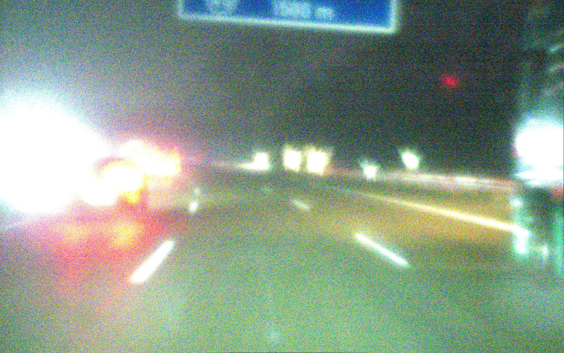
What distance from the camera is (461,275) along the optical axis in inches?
513

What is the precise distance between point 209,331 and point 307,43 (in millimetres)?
21707

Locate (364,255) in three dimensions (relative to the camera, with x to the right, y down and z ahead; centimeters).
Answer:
(141, 136, 1668)

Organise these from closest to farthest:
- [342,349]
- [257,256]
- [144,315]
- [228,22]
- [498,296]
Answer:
[342,349]
[144,315]
[498,296]
[257,256]
[228,22]

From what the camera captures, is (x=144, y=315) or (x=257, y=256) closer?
(x=144, y=315)

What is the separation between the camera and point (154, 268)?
14150 millimetres

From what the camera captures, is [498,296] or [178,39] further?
[178,39]

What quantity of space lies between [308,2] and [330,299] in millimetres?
19837

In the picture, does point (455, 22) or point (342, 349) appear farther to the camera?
point (455, 22)

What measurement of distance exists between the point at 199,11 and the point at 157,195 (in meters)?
7.79

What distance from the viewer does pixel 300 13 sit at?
29.9 m

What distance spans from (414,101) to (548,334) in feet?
70.9

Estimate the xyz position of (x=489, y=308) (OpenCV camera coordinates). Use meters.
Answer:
(2.17, 1.39, 10.43)

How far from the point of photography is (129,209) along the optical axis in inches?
943

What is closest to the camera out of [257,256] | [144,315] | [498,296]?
[144,315]

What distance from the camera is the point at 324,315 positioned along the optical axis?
32.7 ft

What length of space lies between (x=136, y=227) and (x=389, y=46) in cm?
1043

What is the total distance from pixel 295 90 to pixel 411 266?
51.8 feet

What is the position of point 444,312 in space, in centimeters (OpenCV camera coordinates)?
(164, 138, 1004)

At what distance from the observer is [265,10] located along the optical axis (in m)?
29.8

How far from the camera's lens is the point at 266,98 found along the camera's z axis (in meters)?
30.2

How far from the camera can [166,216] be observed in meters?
24.2

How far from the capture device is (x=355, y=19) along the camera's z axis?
30.0 m
